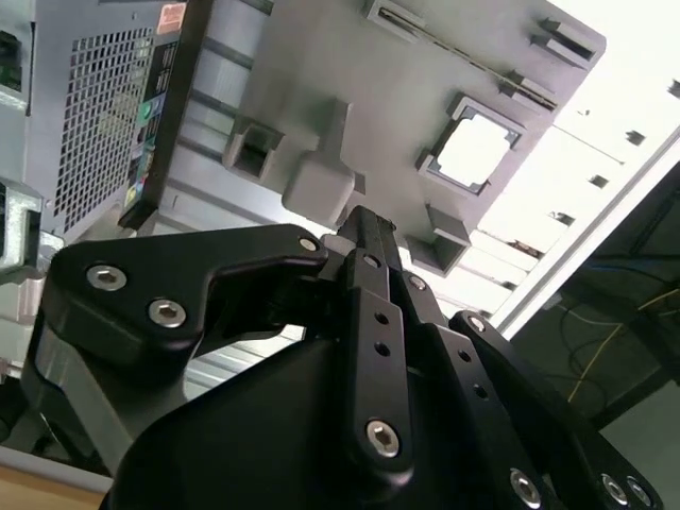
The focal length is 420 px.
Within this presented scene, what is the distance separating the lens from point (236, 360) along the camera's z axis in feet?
1.527

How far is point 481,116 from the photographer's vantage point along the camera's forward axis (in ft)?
0.988

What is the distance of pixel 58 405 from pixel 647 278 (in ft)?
5.277

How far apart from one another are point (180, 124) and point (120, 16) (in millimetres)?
117

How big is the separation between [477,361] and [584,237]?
0.337 meters

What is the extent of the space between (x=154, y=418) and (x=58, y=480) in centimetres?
112.5

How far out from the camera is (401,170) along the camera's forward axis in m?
0.338

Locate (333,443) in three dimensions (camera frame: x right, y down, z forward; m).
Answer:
(-0.001, 0.029, 0.064)

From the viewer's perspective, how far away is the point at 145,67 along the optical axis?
251 millimetres

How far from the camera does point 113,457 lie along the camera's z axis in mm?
63

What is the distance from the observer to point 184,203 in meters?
0.368

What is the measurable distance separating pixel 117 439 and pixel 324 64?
0.288 m

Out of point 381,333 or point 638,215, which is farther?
point 638,215

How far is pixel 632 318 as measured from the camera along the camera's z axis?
139.1 centimetres

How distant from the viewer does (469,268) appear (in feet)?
1.290

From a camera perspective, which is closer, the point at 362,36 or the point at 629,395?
the point at 362,36

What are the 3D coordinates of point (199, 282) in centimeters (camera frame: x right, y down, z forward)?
(-2.7, 0.6, 8.1)

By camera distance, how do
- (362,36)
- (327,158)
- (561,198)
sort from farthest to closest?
(561,198) > (362,36) > (327,158)

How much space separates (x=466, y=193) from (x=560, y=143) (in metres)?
0.082

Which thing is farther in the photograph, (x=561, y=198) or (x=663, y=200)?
(x=663, y=200)

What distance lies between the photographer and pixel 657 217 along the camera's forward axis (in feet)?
3.895

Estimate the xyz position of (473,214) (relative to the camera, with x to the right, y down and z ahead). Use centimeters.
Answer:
(11.4, -3.3, 35.6)

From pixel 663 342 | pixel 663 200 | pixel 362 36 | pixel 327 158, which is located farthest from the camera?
pixel 663 342
